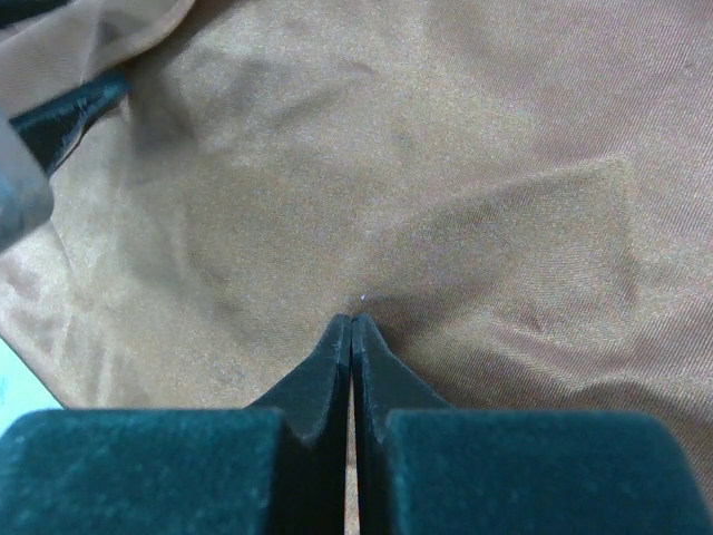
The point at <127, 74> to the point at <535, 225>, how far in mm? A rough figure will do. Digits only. 189
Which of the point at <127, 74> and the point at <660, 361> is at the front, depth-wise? point at <660, 361>
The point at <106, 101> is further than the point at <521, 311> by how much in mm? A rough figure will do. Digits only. 64
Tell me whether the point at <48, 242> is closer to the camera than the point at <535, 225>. No.
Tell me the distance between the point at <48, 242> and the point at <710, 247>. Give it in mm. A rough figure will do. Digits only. 277
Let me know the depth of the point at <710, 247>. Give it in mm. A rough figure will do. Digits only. 109
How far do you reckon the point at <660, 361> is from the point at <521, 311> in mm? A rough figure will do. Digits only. 33
